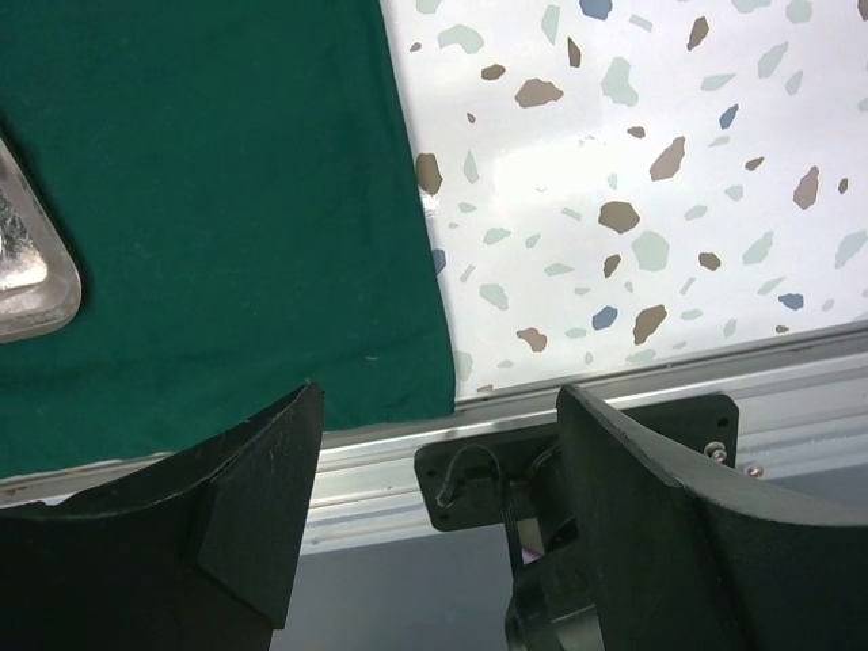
[request] Work out how far the gripper fingertips are from the cloth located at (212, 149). Answer in a sentence.
[reply] The gap from the gripper tips to the cloth is around 176 mm.
